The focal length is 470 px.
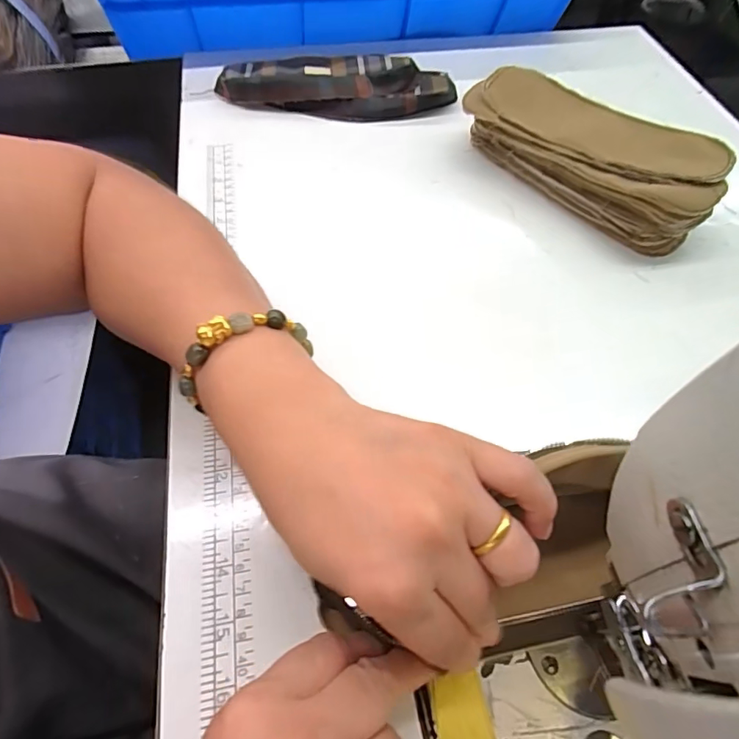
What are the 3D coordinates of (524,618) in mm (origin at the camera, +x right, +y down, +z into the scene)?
(75, 120, 229)

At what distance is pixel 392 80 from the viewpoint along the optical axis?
17.41 inches

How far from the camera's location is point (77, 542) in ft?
1.204

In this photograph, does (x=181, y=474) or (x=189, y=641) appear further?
(x=181, y=474)

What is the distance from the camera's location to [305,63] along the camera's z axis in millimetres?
462

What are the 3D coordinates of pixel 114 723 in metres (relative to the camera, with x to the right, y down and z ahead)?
(-0.172, 0.239, 0.326)

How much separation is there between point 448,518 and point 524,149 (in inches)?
12.85

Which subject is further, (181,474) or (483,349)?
(483,349)

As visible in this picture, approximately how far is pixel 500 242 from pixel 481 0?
32.3 cm

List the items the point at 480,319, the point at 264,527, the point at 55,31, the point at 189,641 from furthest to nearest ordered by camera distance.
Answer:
the point at 55,31, the point at 480,319, the point at 264,527, the point at 189,641

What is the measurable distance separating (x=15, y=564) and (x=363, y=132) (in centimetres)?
45.8

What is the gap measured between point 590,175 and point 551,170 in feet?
0.098

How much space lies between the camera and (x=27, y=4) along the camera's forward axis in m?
0.523

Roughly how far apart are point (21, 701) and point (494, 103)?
1.710 ft

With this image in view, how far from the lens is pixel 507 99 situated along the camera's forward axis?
38.7 centimetres

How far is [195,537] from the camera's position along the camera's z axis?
0.247 metres

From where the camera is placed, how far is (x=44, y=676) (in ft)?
0.964

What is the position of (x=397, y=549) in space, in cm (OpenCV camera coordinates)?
(1.0, 6.1, 16.0)

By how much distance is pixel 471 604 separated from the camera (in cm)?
17.9

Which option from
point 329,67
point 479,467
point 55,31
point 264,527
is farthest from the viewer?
point 55,31

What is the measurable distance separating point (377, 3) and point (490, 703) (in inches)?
23.67

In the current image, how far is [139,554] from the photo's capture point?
1.204 feet

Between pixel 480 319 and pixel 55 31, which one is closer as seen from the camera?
pixel 480 319
